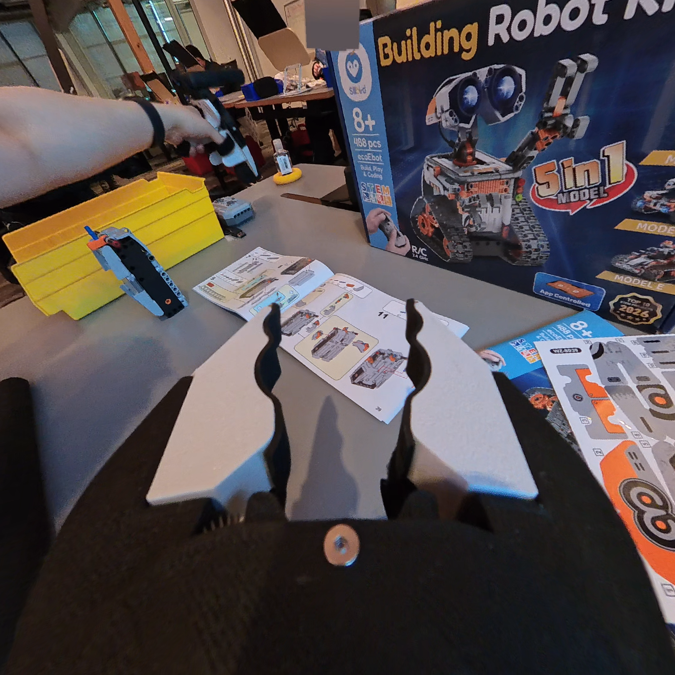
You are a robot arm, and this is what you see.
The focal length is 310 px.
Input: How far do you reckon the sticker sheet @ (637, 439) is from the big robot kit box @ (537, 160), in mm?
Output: My estimate is 198 millimetres.
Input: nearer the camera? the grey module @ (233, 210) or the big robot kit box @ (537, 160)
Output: Closer: the big robot kit box
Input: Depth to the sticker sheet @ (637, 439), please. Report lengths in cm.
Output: It's 18.7 centimetres away.
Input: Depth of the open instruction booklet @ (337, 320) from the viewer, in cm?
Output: 33.0 centimetres.
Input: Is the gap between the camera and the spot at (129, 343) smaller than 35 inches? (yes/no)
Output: Yes
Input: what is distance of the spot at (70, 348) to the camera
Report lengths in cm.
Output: 42.3 centimetres or so.
